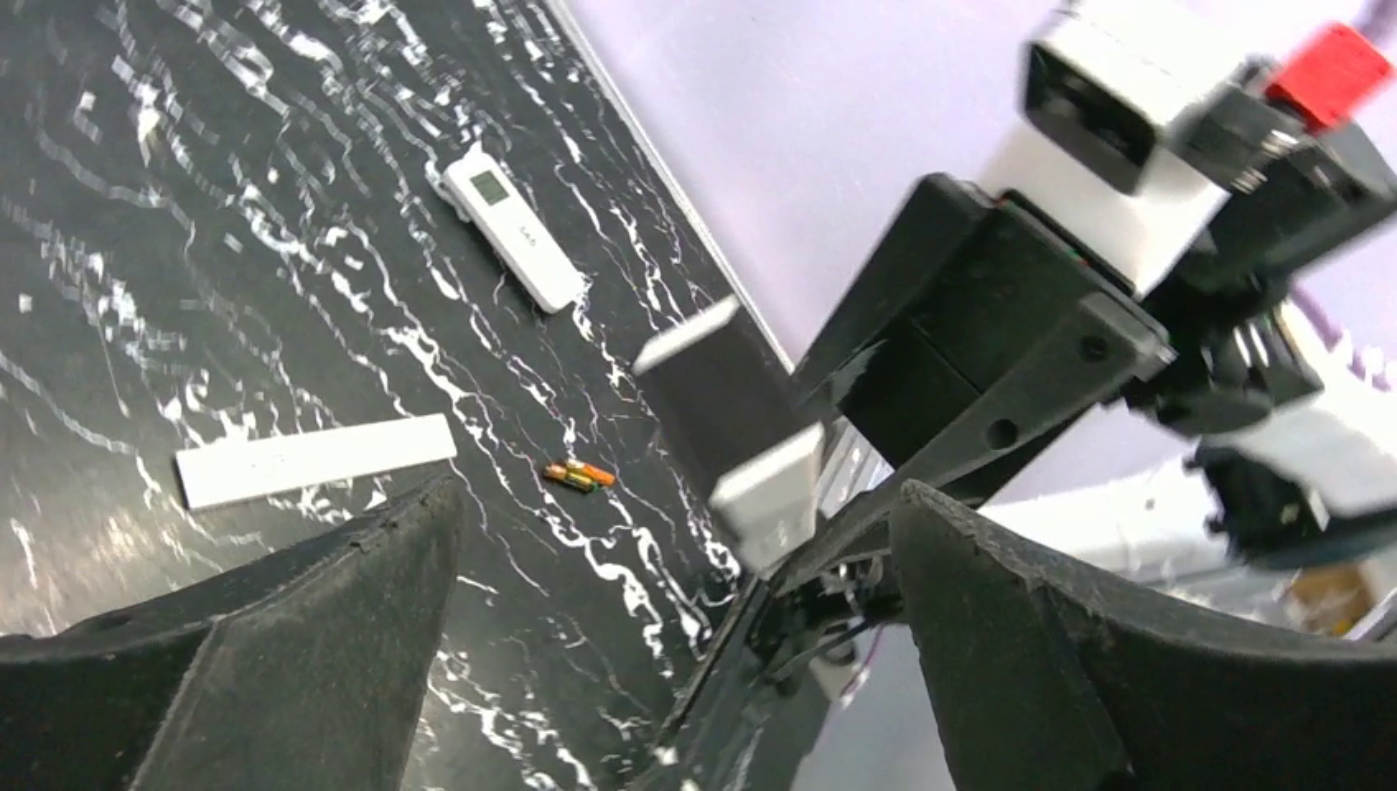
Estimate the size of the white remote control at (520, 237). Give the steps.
Real span ≈ 13.3 cm
Edges: (455, 164), (576, 299)
Span in pixels = √((576 − 455)² + (299 − 164)²) = 181 px
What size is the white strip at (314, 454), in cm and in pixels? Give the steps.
Real span ≈ 14.9 cm
Edges: (181, 481), (448, 428)
Span in pixels = √((448 − 181)² + (481 − 428)²) = 272 px
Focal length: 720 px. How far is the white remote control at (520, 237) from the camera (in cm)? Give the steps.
Depth = focal length × real span / span in pixels = 720 × 13.3 / 181 = 52.9 cm
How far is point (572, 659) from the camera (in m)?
0.46
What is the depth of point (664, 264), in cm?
71.6
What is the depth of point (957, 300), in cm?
22.4
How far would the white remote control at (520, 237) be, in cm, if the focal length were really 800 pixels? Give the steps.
Depth = focal length × real span / span in pixels = 800 × 13.3 / 181 = 58.8 cm
